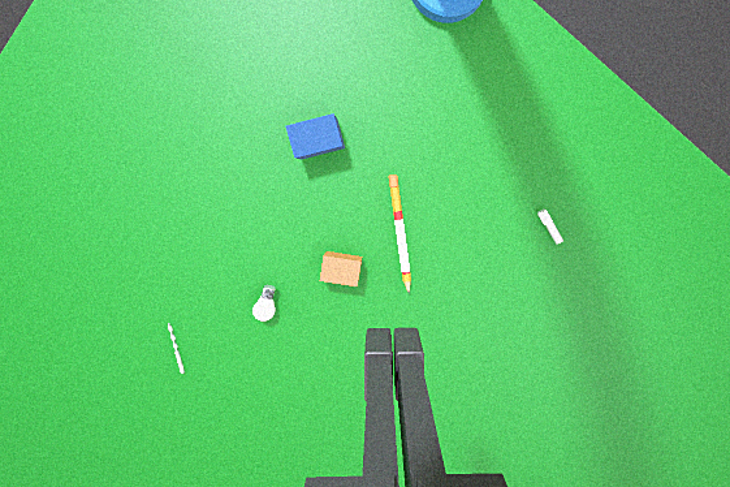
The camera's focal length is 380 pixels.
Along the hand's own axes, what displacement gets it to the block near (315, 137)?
Left 7.1cm, up 10.2cm, forward 27.9cm
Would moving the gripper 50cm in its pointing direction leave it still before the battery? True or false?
False
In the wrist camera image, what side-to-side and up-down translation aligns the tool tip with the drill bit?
Left 25.2cm, down 15.1cm
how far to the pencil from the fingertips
Approximately 30.3cm
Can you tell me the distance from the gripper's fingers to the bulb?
Approximately 33.2cm
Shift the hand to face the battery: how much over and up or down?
Right 19.6cm, up 0.1cm
